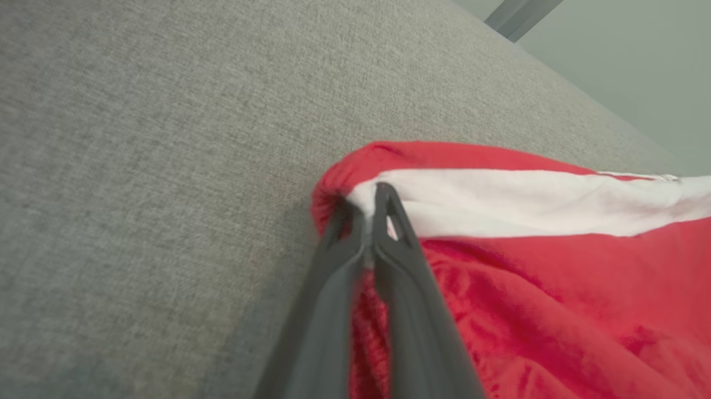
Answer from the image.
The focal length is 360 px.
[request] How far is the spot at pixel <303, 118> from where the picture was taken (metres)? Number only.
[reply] 0.138
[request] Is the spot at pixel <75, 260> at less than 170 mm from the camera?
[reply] yes
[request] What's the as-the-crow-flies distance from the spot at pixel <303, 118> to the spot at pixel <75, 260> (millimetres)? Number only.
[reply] 84
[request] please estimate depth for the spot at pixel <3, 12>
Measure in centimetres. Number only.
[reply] 10.0
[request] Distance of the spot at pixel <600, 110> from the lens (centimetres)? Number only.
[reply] 31.9
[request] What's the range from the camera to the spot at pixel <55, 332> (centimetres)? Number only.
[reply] 8.1
